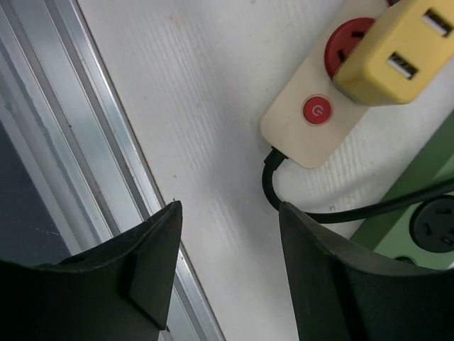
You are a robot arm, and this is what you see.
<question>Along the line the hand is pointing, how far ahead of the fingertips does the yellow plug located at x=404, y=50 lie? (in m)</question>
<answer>Still 0.020 meters.</answer>
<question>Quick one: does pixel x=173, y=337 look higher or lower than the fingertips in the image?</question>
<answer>In the image, pixel x=173, y=337 appears lower than the fingertips.</answer>
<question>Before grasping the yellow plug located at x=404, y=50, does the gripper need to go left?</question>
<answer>nope</answer>
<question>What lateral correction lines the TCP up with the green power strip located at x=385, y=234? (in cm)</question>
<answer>9.5 centimeters to the right to line up with the green power strip located at x=385, y=234.</answer>
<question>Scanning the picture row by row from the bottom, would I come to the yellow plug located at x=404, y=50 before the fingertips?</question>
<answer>Nope.</answer>
